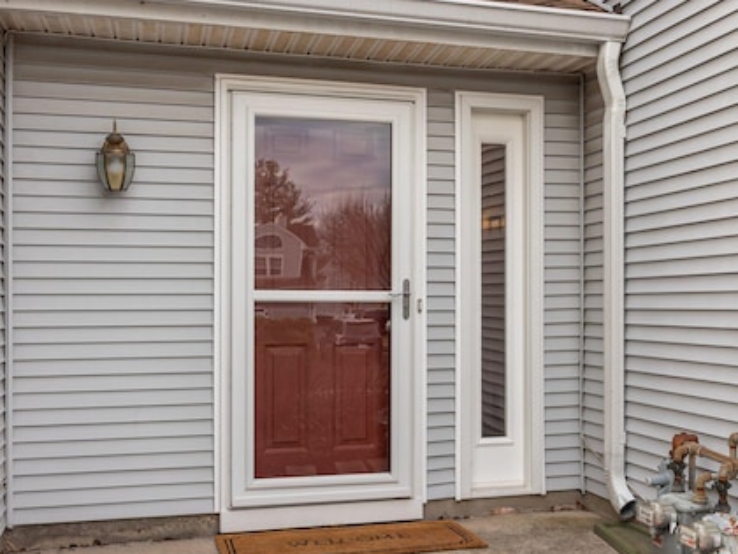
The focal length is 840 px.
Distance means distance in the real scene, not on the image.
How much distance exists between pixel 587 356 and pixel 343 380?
4.19ft

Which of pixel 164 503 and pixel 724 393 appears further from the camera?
pixel 164 503

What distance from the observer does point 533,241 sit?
432 centimetres

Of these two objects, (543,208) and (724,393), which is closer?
(724,393)

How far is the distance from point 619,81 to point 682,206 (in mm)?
768

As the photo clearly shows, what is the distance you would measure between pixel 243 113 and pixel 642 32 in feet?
6.18

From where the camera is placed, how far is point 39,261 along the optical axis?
379 centimetres

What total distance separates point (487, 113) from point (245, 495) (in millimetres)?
2259

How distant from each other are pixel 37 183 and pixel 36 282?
435 mm

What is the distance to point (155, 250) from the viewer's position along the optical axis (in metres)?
3.90

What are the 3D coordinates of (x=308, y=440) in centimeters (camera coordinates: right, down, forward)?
(-29, 79, 406)

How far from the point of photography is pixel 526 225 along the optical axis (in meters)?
4.36

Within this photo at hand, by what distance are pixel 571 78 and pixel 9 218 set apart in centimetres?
283

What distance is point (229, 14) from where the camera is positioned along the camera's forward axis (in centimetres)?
357

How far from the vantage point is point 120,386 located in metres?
3.86

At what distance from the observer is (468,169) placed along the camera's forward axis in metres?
4.28

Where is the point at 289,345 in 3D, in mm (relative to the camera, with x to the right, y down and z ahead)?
(-383, 331, 4055)

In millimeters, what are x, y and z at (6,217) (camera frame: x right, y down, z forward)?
(-1568, -257, 3722)

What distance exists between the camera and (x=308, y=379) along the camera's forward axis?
408 centimetres

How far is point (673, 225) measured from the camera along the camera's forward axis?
11.9 feet

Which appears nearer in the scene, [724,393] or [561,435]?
[724,393]
